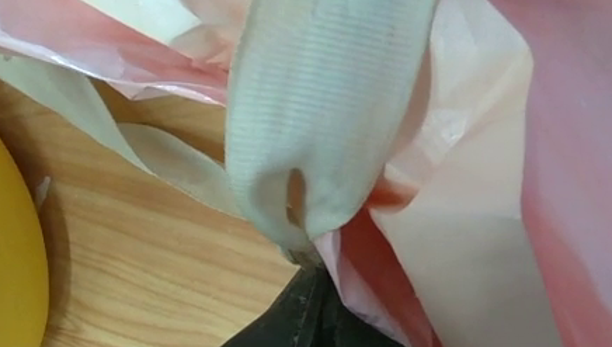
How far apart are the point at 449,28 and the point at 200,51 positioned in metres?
0.053

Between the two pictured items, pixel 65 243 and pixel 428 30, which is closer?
pixel 428 30

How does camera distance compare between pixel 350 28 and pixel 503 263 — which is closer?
pixel 350 28

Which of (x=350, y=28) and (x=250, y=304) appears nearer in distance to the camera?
(x=350, y=28)

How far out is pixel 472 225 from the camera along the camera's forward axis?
0.112m

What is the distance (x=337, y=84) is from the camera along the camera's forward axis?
0.093 m

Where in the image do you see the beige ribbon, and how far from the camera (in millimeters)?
(338,54), 91 millimeters

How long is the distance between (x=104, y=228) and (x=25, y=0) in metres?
0.081

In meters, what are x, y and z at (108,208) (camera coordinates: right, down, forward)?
(-0.061, 0.011, 0.192)

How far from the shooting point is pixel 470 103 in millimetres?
107

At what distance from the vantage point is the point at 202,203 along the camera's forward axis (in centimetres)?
17.3

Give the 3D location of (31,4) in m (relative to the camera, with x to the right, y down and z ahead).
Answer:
(-0.059, -0.036, 0.135)

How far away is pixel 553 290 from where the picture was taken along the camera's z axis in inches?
4.54

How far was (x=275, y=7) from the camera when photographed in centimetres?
8.9

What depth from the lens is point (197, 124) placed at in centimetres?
16.7

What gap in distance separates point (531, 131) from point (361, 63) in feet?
0.140

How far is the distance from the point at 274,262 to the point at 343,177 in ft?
0.224

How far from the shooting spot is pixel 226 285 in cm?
17.5
